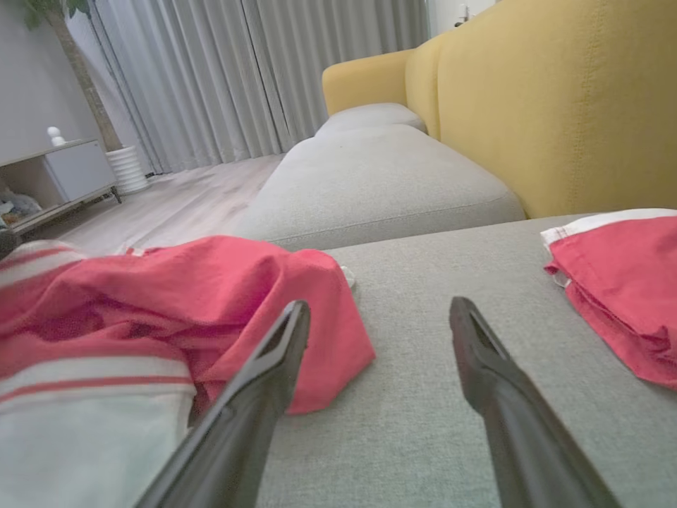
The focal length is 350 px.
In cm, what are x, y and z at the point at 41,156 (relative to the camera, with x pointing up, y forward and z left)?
(60.2, 234.9, 185.0)

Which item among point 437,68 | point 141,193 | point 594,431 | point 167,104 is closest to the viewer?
point 594,431

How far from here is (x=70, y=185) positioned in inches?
98.79

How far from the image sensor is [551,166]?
548mm

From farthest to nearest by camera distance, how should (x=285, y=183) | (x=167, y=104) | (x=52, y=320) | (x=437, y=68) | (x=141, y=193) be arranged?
(x=167, y=104) > (x=141, y=193) > (x=437, y=68) > (x=285, y=183) > (x=52, y=320)

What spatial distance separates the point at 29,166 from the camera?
7.814 ft

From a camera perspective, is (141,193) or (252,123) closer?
(141,193)

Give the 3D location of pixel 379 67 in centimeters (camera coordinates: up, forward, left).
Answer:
(133.7, 257.8, -29.7)

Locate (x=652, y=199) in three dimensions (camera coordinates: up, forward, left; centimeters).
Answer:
(8.8, 49.3, -49.0)

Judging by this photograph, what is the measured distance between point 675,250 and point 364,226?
0.446m

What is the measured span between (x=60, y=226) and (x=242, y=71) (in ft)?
6.654

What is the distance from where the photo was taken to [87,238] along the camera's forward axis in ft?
7.266

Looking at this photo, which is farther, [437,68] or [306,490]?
[437,68]

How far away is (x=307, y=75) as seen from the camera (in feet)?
11.276

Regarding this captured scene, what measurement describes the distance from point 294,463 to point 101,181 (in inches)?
124.53

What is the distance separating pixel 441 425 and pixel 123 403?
0.543 feet

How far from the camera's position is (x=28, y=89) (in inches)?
107.04

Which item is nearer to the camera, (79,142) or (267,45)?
(79,142)

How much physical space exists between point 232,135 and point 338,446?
3.909 metres

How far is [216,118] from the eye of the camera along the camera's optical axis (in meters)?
3.672

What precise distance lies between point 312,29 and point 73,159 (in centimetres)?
220.4

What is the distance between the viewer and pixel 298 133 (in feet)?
12.010

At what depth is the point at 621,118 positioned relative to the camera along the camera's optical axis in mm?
456
